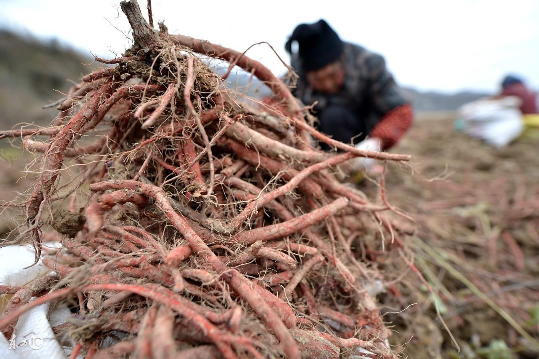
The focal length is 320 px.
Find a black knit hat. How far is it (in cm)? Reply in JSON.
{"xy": [316, 44], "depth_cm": 132.1}
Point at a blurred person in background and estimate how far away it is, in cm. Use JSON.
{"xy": [348, 90], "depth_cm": 150.3}
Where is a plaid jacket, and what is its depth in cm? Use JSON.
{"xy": [357, 87], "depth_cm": 149.6}
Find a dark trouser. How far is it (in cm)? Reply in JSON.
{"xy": [341, 125], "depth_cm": 148.7}
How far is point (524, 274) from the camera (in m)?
1.268
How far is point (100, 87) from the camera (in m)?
0.733
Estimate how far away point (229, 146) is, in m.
0.831
